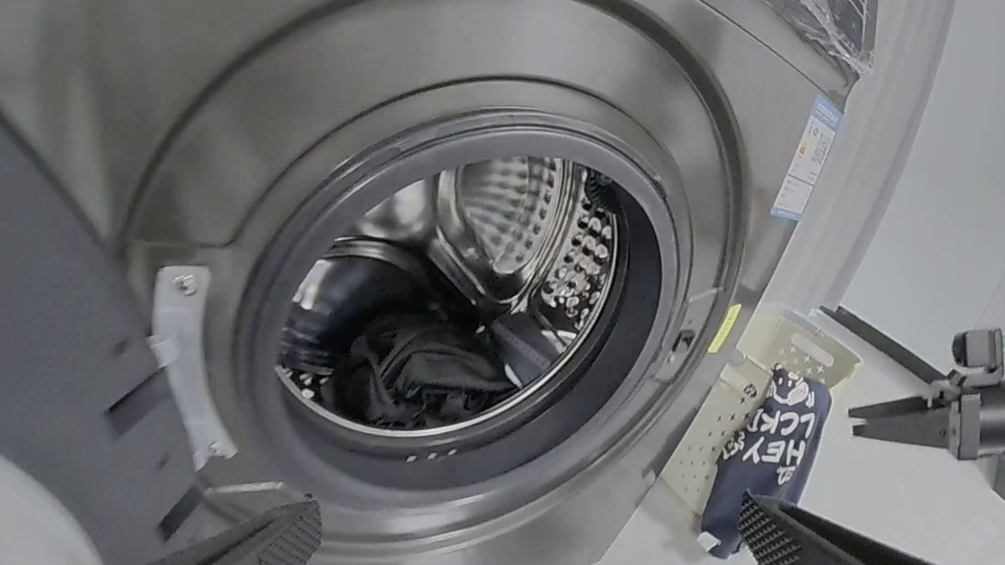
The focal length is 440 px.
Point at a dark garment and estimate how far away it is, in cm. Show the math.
Pixel: (415, 372)
Edge pixels: (334, 371), (504, 371)
Apparent size = 504 - 334 = 170 px
Real size ≈ 19.0 cm
Distance = focal length × real size / apparent size = 440 × 19.0 / 170 = 49.2 cm
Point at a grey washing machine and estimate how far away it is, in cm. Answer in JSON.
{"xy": [410, 19], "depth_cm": 17.1}
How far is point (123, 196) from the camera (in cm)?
14.6
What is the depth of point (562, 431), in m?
0.401
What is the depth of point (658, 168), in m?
0.279
